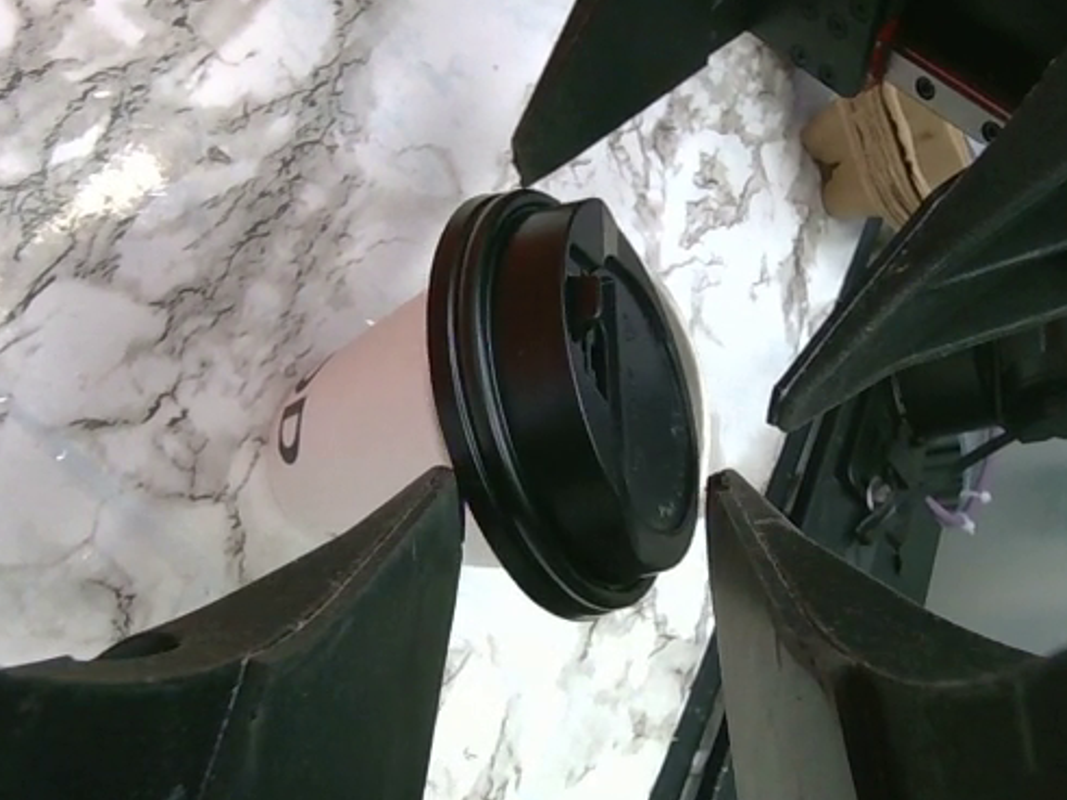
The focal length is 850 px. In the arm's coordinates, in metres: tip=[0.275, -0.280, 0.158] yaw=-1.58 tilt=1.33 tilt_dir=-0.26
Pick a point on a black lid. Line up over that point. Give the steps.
Black lid: at (557, 361)
Going straight down, the gripper lands at: (554, 495)
Offset right in the image: about -0.006 m
Offset up in the image: about 0.022 m
Image right, in the arm's axes = (cos(yaw), sin(yaw)) = (cos(-1.58), sin(-1.58)) = (-0.009, -1.000)
Image up, in the arm's axes = (-sin(yaw), cos(yaw)) = (1.000, -0.009)
Move = offset right * image right + offset up * image up = -0.006 * (-0.009, -1.000) + 0.022 * (1.000, -0.009) = (0.022, 0.006) m
Target = tip + move = (0.275, -0.280) + (0.022, 0.006) = (0.297, -0.274) m
Length of the move = sqrt(0.022^2 + 0.006^2) = 0.023 m
Lined up before the move (within 0.02 m)? 0.023 >= 0.02, so no
